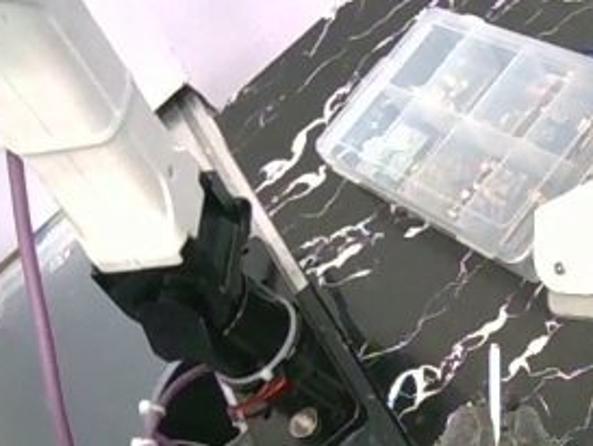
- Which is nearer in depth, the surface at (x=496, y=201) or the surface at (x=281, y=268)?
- The surface at (x=496, y=201)
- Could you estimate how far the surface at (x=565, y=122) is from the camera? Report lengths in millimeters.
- 539 mm
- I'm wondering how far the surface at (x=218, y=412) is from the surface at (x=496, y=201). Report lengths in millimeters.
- 238 mm
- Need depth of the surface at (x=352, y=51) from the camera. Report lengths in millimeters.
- 780 mm
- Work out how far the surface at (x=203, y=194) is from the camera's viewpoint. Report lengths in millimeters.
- 534 mm
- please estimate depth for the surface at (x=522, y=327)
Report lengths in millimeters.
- 530 mm
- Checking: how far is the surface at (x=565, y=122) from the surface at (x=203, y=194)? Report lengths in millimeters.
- 209 mm
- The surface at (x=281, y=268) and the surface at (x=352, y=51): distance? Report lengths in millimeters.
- 203 mm
